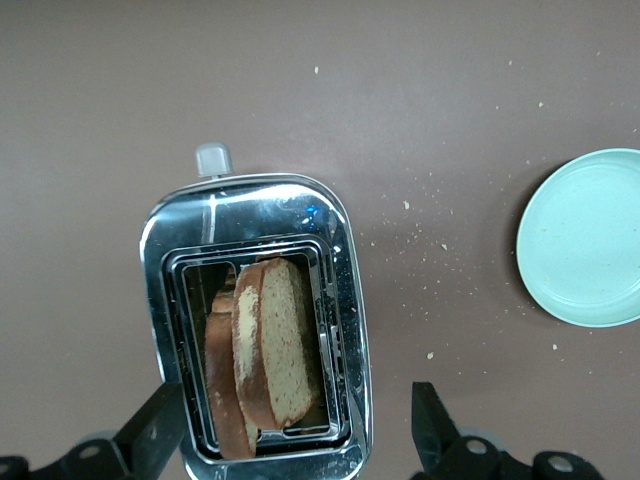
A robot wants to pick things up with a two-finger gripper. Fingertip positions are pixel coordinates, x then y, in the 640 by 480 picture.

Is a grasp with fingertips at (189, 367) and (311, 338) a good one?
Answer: Yes

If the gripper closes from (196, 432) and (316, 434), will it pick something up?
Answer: No

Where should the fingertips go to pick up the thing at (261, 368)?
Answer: [[195, 384], [319, 369]]

